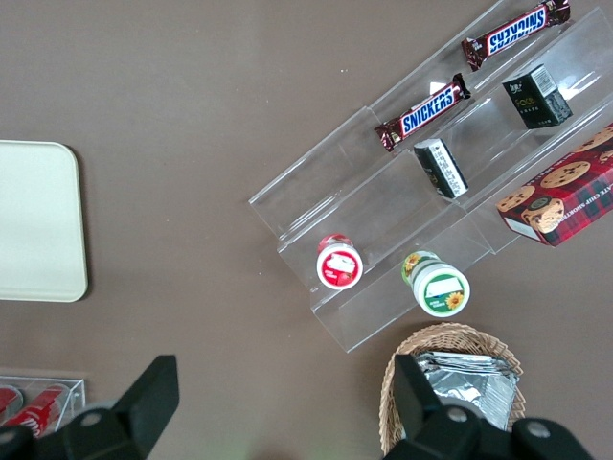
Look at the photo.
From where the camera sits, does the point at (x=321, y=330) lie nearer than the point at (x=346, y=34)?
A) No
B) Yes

A

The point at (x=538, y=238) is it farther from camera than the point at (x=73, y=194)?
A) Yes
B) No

B

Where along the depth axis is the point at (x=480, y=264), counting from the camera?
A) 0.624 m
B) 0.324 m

A

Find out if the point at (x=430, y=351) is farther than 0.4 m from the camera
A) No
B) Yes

B

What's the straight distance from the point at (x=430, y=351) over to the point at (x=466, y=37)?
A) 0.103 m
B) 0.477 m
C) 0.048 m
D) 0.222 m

B

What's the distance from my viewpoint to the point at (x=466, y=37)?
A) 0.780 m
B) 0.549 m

B

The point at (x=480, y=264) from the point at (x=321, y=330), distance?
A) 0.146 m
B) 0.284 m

B

